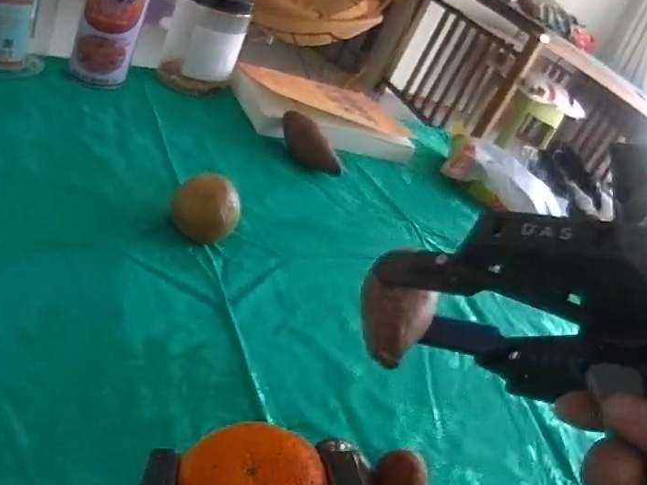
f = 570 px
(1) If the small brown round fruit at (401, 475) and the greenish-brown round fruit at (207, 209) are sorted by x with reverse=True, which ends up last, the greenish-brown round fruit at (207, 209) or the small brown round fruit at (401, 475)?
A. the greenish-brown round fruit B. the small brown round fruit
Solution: A
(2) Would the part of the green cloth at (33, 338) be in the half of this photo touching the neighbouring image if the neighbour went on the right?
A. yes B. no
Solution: B
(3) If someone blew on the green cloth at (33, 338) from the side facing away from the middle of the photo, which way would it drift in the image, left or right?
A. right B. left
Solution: A
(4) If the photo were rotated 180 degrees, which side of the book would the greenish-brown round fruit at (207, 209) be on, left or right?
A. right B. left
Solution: A
